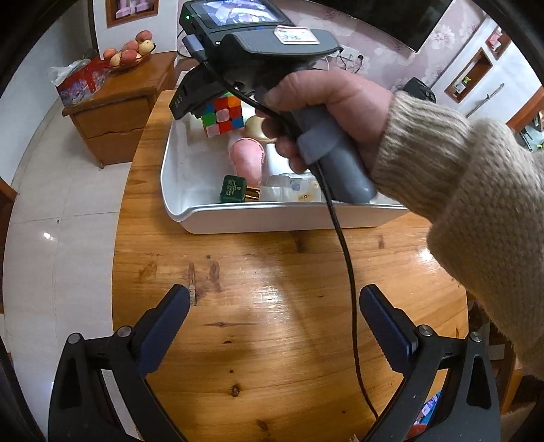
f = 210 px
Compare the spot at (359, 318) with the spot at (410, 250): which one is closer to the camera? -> the spot at (359, 318)
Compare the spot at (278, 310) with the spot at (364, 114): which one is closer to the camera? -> the spot at (364, 114)
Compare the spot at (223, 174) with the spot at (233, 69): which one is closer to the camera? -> the spot at (233, 69)
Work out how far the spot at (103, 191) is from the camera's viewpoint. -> about 32.2 in
